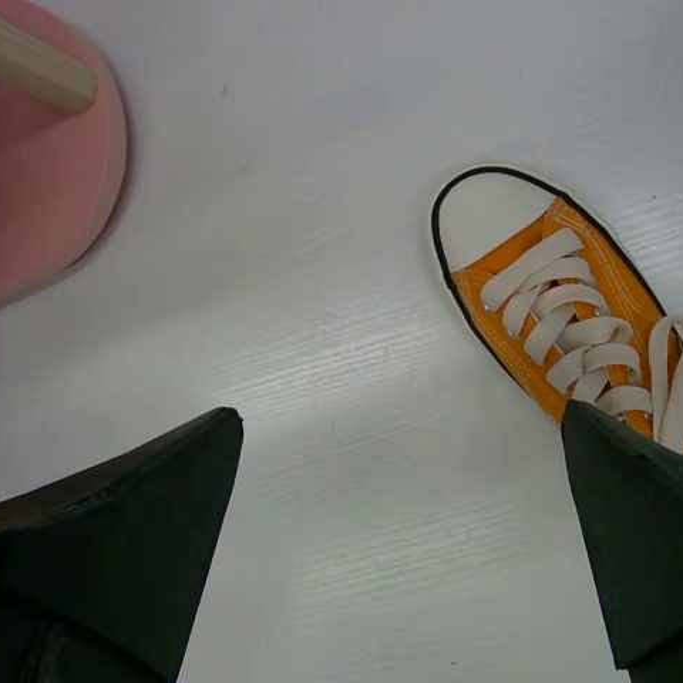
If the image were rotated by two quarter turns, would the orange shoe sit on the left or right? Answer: left
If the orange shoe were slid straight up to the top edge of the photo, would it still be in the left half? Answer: no
